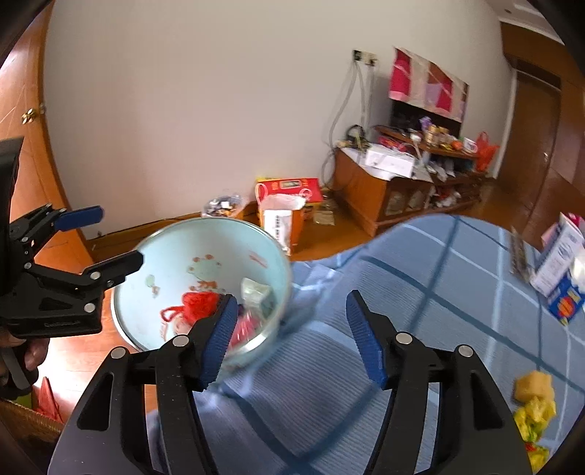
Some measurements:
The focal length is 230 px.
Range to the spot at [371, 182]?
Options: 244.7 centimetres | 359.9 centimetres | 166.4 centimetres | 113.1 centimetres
113.1 centimetres
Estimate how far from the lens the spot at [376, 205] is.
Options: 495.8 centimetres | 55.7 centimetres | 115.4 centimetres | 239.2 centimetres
115.4 centimetres
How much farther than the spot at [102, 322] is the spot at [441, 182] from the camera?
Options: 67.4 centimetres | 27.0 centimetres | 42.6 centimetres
42.6 centimetres
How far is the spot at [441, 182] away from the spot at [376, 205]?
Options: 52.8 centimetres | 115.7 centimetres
52.8 centimetres
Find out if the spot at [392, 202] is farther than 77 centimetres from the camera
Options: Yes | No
Yes
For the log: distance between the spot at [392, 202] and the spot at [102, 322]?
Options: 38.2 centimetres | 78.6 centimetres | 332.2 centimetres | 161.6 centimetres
161.6 centimetres
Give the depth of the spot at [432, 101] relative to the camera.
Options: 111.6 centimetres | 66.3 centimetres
111.6 centimetres
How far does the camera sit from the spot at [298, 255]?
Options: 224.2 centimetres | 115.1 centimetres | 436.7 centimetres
115.1 centimetres
